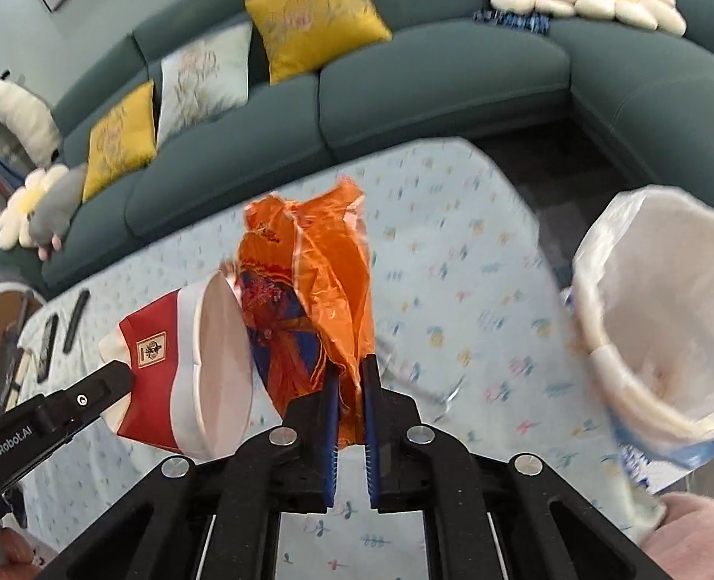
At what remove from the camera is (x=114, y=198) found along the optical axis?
40.32 inches

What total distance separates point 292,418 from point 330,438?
0.57 inches

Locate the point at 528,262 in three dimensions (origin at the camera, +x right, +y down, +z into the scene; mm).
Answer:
(173, -27, 323)

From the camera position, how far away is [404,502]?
0.226ft

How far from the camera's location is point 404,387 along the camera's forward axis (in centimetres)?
29.9

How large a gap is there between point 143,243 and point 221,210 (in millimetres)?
340

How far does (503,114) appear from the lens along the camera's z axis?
781 millimetres

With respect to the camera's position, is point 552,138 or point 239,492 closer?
point 239,492

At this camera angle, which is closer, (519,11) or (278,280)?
(278,280)

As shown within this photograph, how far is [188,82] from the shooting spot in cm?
97.4

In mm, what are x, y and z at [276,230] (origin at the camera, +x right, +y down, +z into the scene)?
(-32, -24, 136)

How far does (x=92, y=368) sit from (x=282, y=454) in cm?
60.0

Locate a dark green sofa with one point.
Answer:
(434, 74)

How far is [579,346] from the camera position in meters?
0.259

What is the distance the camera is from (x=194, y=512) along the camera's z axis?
2.54 inches

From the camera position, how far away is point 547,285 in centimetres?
30.1

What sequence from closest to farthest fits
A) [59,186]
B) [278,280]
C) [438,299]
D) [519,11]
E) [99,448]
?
[278,280]
[438,299]
[99,448]
[519,11]
[59,186]

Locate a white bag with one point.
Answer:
[675,310]

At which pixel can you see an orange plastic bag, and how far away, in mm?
[316, 288], 118 mm

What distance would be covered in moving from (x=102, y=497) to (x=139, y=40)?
170.3 centimetres
